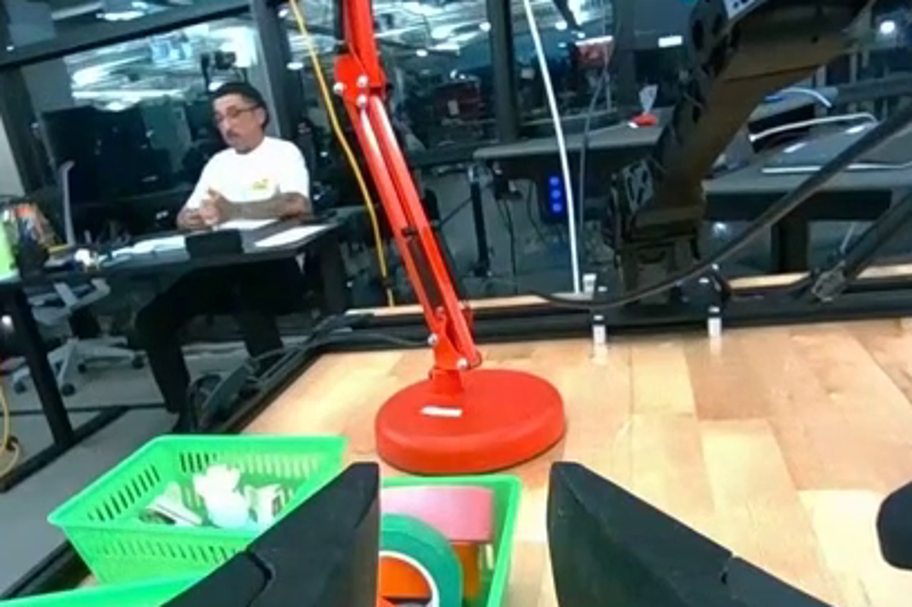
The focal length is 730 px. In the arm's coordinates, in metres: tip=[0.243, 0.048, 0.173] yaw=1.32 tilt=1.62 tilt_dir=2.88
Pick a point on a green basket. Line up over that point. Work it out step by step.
Green basket: pixel (131, 549)
Spot straight below the gripper: below the image
Offset right in the image ≈ -0.186 m
Offset up in the image ≈ 0.269 m
Image right, in the arm's axes = (cos(yaw), sin(yaw)) = (cos(1.32), sin(1.32)) = (0.248, 0.969)
Image up, in the arm's axes = (-sin(yaw), cos(yaw)) = (-0.969, 0.248)
Move = offset right × image right + offset up × image up = -0.186 × (0.248, 0.969) + 0.269 × (-0.969, 0.248) = (-0.307, -0.114) m
Goal = tip + move = (0.243, 0.048) + (-0.307, -0.114) = (-0.064, -0.066) m
Length of the move = √((-0.307)² + (-0.114)²) = 0.327 m
Lined up to begin with (within 0.02 m)? 0.327 ≥ 0.02, so no
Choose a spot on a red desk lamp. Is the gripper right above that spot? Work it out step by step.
Red desk lamp: pixel (473, 417)
Spot straight below the gripper: below the image
Offset right in the image ≈ 0.028 m
Offset up in the image ≈ 0.410 m
Image right, in the arm's axes = (cos(yaw), sin(yaw)) = (cos(1.32), sin(1.32)) = (0.248, 0.969)
Image up, in the arm's axes = (-sin(yaw), cos(yaw)) = (-0.969, 0.248)
Move = offset right × image right + offset up × image up = 0.028 × (0.248, 0.969) + 0.410 × (-0.969, 0.248) = (-0.390, 0.129) m
Goal = tip + move = (0.243, 0.048) + (-0.390, 0.129) = (-0.147, 0.177) m
Length of the move = √((-0.390)² + 0.129²) = 0.411 m
Lined up (within 0.02 m)? 0.411 ≥ 0.02, so no
